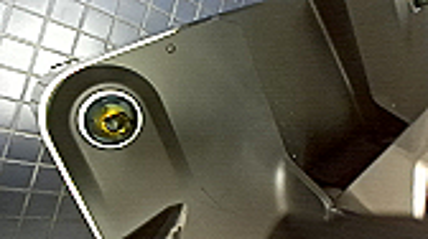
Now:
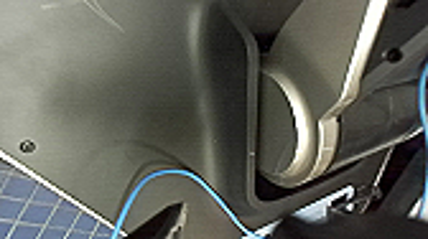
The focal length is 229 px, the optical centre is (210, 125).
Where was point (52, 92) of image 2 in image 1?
out of view
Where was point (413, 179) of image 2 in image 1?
out of view
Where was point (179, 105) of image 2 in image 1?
out of view
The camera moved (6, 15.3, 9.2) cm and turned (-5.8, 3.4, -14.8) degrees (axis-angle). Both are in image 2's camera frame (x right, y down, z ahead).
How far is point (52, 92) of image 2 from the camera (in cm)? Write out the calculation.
Same point in image 1: out of view, so can't triangulate
Estimated depth ≈ 16.9 cm
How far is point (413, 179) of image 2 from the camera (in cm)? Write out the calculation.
Same point in image 1: out of view, so can't triangulate
Estimated depth ≈ 88.0 cm
